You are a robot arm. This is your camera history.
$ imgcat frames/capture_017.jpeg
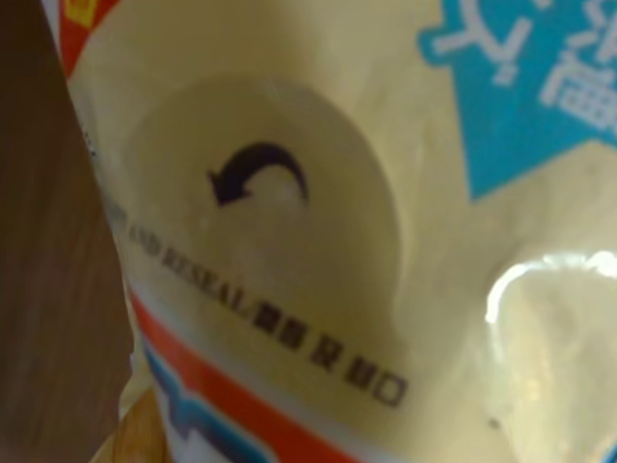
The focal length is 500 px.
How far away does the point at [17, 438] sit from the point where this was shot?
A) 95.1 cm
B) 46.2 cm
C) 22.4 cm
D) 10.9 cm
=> C)
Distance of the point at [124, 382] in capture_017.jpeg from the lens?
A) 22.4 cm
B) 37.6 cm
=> A)
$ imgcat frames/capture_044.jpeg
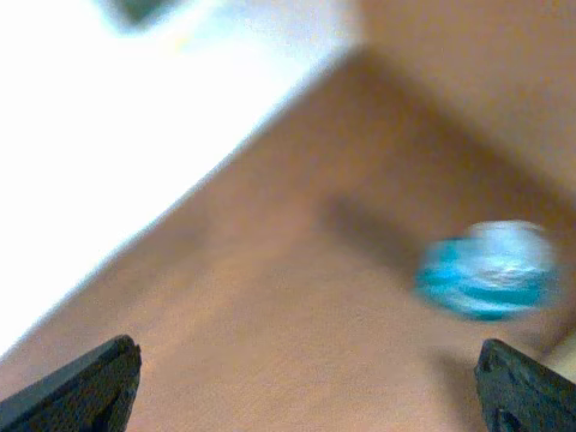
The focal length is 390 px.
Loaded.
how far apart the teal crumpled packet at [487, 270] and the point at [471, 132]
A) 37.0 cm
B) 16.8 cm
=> B)
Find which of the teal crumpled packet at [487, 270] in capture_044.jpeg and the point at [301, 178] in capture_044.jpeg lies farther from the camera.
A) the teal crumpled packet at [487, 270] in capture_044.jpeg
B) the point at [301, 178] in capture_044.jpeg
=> B)
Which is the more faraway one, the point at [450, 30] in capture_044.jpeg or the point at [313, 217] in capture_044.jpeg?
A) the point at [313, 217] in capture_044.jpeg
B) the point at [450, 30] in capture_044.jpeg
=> A)
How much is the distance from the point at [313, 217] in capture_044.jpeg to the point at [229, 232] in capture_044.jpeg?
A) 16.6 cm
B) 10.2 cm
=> B)
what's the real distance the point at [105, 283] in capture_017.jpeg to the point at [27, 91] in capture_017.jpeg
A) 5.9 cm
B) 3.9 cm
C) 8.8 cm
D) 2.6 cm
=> C)
